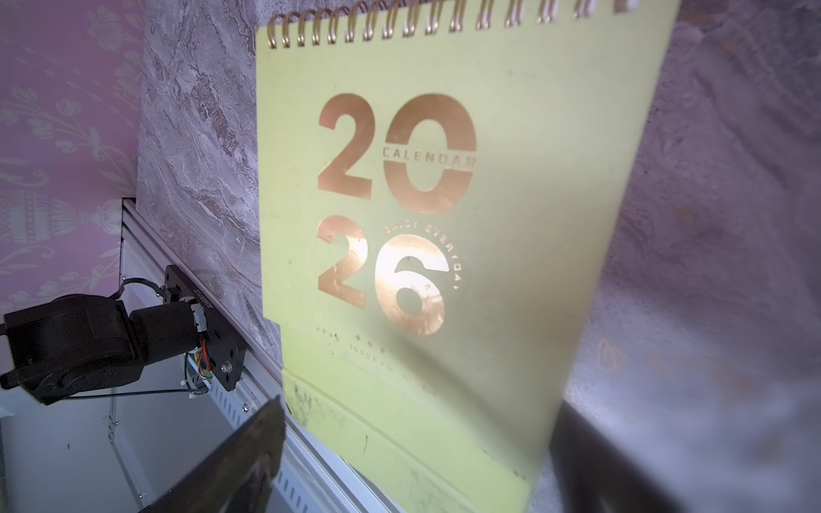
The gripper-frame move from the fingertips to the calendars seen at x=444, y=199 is 10 mm to the right, 59 mm up and 32 mm forward.
